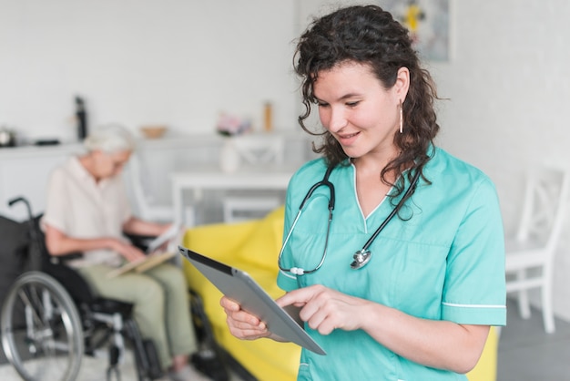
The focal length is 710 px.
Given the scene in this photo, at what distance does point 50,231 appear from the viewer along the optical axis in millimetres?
3127

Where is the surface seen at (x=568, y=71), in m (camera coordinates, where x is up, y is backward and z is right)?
(0.62, -3.74, 1.49)

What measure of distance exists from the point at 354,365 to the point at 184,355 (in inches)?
85.2

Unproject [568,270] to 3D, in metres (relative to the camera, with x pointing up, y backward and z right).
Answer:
(-0.43, -3.88, 1.54)

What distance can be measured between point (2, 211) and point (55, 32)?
152cm

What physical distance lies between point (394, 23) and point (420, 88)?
0.14 meters

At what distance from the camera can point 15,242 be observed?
307 cm

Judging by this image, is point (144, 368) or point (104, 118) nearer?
point (144, 368)

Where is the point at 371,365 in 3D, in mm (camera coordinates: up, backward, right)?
(-308, -1252, 153)

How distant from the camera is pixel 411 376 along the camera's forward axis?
123cm

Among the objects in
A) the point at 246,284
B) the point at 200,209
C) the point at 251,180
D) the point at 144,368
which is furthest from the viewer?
the point at 200,209

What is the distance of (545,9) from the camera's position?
3857mm

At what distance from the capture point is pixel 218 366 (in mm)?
3240

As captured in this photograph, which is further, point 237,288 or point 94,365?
point 94,365

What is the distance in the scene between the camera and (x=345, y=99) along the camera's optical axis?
1182 millimetres

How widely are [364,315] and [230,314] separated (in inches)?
11.1

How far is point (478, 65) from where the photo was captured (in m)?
4.44

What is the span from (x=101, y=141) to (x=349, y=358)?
7.62 feet

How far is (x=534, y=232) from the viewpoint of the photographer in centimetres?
414

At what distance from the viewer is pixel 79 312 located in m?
3.02

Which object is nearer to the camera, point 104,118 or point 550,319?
point 550,319

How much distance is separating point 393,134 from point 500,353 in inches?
98.5

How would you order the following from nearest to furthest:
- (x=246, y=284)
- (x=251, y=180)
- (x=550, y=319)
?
1. (x=246, y=284)
2. (x=550, y=319)
3. (x=251, y=180)
